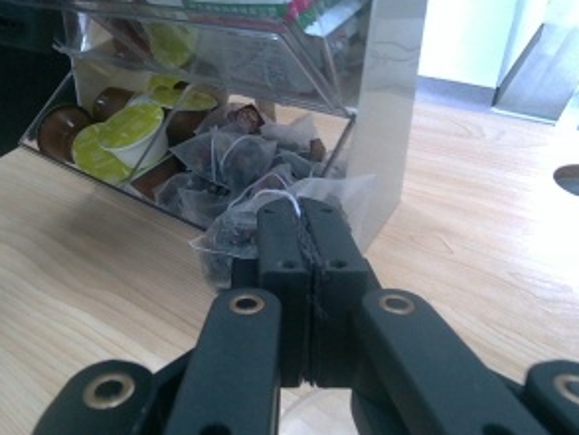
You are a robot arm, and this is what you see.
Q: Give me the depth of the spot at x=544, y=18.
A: It's roughly 93.9 inches from the lens.
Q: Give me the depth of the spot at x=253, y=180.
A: It's roughly 11.0 inches from the lens.
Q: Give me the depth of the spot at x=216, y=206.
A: It's roughly 11.3 inches from the lens.
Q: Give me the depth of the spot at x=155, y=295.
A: It's roughly 12.1 inches from the lens.
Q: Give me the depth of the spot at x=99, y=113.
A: It's roughly 14.1 inches from the lens.
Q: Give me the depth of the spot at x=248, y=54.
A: It's roughly 8.7 inches from the lens.
